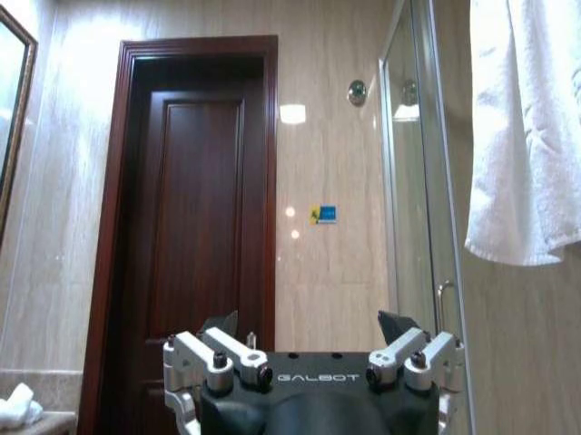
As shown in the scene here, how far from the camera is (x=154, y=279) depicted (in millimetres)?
1437

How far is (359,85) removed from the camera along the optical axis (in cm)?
146.3

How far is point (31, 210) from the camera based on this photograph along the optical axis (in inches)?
55.04

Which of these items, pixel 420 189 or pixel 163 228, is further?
pixel 163 228

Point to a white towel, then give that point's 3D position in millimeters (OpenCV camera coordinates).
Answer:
(526, 127), at (488, -147, 612)

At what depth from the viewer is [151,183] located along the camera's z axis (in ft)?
5.004

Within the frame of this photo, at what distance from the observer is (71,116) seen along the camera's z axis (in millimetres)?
1483

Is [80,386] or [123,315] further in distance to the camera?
[123,315]

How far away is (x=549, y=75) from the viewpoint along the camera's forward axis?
599 millimetres

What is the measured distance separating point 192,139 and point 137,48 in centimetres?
44.1

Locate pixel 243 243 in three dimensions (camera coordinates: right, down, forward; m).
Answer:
(-0.246, 0.081, 1.459)

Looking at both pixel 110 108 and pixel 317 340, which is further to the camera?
pixel 110 108

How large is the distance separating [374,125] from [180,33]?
3.526 ft

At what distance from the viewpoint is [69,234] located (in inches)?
54.28

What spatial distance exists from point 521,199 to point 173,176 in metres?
1.440

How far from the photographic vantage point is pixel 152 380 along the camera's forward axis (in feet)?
4.425

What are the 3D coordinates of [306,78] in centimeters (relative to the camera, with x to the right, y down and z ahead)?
(6.5, -54.6, 149.8)

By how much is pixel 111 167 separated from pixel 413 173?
1362mm
